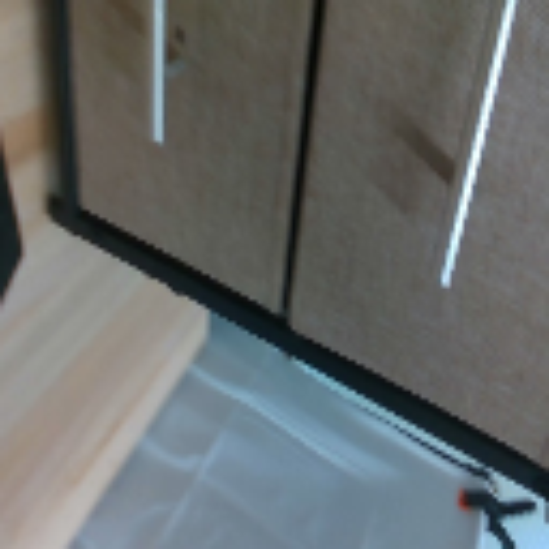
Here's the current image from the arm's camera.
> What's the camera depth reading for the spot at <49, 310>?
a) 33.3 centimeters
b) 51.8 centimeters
b)
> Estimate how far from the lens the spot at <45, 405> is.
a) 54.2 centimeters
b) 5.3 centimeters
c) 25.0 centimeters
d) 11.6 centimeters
a)
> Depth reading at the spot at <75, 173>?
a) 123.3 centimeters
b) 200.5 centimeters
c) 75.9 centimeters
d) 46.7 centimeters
d)
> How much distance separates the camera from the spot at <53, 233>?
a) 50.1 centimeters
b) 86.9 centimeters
a)
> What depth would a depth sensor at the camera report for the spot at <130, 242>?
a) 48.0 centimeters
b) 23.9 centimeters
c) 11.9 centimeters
a)
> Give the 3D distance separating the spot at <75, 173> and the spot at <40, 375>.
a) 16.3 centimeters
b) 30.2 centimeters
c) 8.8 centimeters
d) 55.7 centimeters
a)
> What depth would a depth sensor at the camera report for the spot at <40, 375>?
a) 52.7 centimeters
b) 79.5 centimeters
a)
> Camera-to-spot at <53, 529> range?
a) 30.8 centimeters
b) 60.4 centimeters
b)
